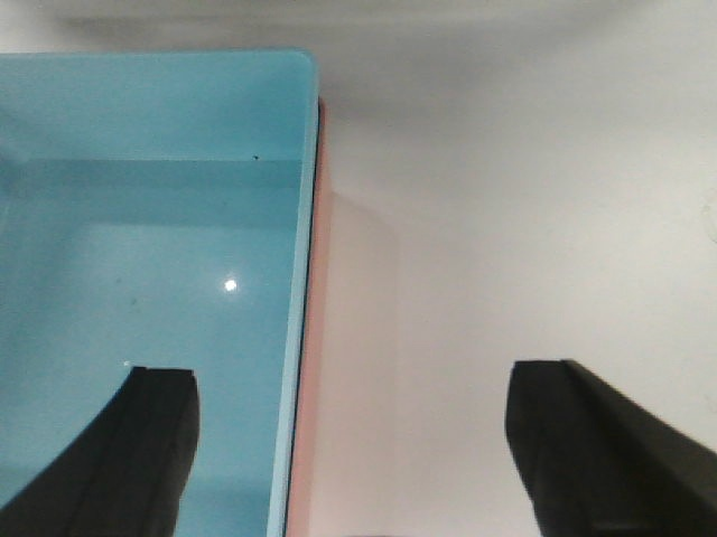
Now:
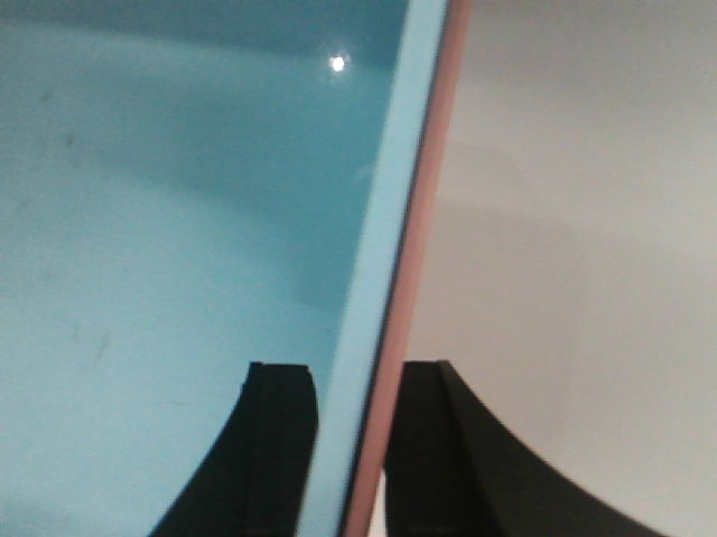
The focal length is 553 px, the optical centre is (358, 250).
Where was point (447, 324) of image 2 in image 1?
[350, 379]
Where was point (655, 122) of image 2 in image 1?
[482, 207]
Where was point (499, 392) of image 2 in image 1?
[396, 428]
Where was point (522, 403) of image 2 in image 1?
[415, 434]
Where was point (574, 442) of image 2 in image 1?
[457, 459]
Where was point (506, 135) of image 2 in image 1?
[379, 228]
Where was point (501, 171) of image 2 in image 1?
[378, 254]
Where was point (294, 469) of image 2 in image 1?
on the gripper
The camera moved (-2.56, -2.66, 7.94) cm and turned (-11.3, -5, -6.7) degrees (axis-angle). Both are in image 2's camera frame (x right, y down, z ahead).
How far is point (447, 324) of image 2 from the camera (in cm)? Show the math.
In image 1: (350, 379)
Lens distortion: small
Without the rotation = (350, 379) rotated by (11.3, 5, 6.7) degrees = (390, 269)
Shift in x = 390 - 447 = -57 px
Pixels from centre = 390 - 358 = 32 px
Depth = (focal length * move right - pixels from centre * move ahead) / shift = (553 * (-2.56) - 32 * 7.94) / (-57) = (-1415.68 - 254.08) / (-57) = -1669.76 / (-57) = 29.3 cm
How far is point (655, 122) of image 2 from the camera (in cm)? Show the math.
In image 1: (482, 207)
Lens distortion: small
Without the rotation = (482, 207) rotated by (11.3, 5, 6.7) degrees = (550, 111)
Shift in x = 550 - 655 = -105 px
Pixels from centre = 550 - 358 = 192 px
Depth = (focal length * move right - pixels from centre * move ahead) / shift = (553 * (-2.56) - 192 * 7.94) / (-105) = (-1415.68 - 1524.48) / (-105) = -2940.16 / (-105) = 28.0 cm
